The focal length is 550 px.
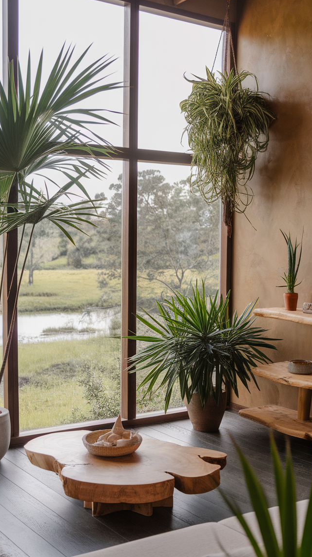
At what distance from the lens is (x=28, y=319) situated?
3.85m

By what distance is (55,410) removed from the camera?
396cm

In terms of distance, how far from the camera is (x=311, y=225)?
4.04m

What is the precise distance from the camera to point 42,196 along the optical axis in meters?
3.33

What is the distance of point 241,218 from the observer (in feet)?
15.5

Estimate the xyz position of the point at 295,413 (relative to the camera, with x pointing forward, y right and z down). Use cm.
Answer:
(406, 103, 100)

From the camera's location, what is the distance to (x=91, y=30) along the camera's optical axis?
400 centimetres

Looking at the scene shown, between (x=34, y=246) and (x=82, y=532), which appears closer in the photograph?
(x=82, y=532)

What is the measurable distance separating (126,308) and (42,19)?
2.12 meters

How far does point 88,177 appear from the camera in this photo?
142 inches

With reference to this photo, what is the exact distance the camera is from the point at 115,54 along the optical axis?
412 centimetres

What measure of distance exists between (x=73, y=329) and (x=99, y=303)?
0.94 feet

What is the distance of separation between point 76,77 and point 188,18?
1.65 m

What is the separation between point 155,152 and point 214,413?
2.04 metres

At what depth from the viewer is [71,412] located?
13.2 feet

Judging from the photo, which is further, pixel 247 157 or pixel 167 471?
pixel 247 157

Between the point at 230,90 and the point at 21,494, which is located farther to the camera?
the point at 230,90

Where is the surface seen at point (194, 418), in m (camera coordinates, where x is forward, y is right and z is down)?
(4.12, 0.29, 1.05)

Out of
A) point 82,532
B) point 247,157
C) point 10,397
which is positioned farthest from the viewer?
point 247,157

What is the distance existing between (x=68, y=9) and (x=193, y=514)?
3.38m

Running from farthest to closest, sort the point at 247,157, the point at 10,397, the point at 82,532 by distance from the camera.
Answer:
the point at 247,157
the point at 10,397
the point at 82,532

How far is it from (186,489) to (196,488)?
46 millimetres

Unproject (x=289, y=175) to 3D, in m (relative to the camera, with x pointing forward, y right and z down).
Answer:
(4.22, 1.02, -0.78)
